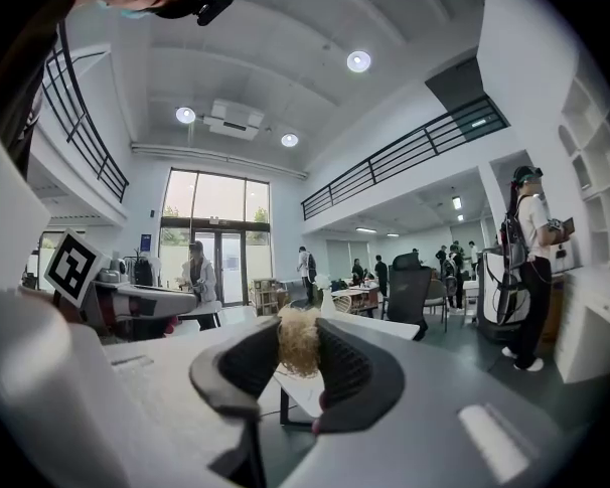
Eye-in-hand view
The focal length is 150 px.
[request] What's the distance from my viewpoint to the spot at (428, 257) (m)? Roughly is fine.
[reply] 5.42 meters
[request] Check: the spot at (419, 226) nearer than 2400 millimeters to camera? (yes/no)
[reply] no
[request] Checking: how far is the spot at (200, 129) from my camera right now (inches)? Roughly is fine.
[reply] 140 inches
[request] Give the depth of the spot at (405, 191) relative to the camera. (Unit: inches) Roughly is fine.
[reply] 103 inches
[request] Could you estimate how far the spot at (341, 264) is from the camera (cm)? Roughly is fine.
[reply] 661 centimeters
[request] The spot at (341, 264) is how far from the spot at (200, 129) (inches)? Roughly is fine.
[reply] 292 inches
